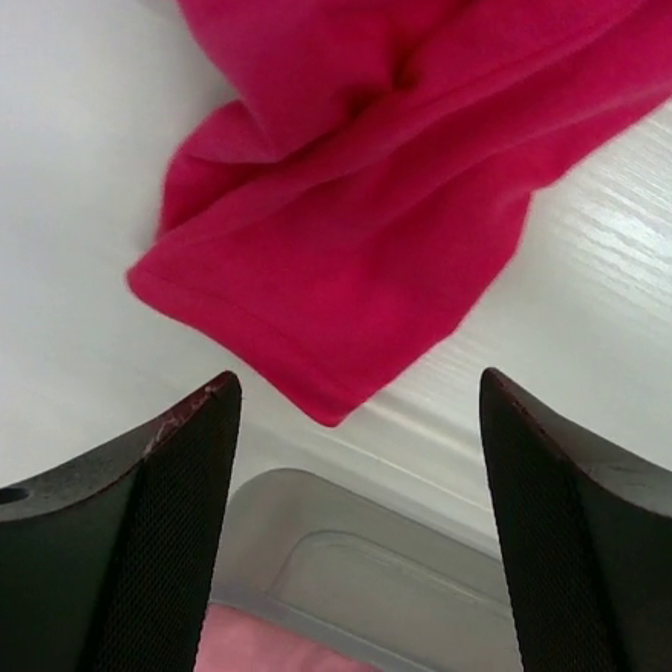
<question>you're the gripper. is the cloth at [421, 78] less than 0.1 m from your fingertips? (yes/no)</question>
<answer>yes</answer>
